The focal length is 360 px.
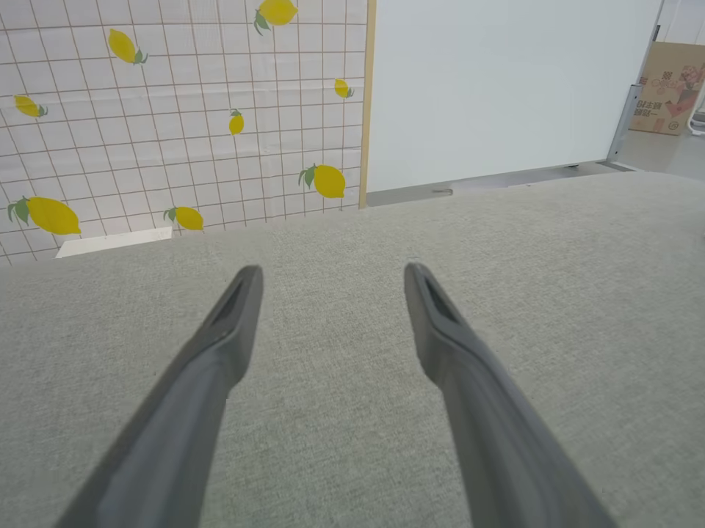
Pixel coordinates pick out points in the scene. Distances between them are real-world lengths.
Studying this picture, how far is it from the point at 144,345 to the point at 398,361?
0.450 feet

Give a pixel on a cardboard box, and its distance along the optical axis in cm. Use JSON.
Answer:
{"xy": [669, 88], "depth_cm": 214.2}

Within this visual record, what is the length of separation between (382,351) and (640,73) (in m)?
1.70

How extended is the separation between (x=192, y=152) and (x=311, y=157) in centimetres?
25.6

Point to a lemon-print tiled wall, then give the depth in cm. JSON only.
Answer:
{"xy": [106, 110], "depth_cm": 59.7}

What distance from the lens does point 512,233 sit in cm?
31.4

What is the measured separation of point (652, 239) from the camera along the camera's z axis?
0.32 metres

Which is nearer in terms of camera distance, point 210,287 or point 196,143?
point 210,287

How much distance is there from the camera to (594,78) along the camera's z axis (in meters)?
1.24

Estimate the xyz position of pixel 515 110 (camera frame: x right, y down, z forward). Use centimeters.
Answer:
(52.7, -49.9, 117.5)

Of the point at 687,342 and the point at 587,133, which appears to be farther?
the point at 587,133

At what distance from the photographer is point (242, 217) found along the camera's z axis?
80.6 cm

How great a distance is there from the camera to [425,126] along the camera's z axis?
107.0 cm

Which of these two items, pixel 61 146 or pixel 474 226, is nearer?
pixel 474 226

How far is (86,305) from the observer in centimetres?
21.4

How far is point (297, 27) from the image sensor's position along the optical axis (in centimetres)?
65.7

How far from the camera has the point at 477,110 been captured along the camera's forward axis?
43.92 inches

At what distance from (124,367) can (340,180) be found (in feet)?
2.44

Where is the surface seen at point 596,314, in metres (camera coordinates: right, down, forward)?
(0.148, 0.031, 0.228)
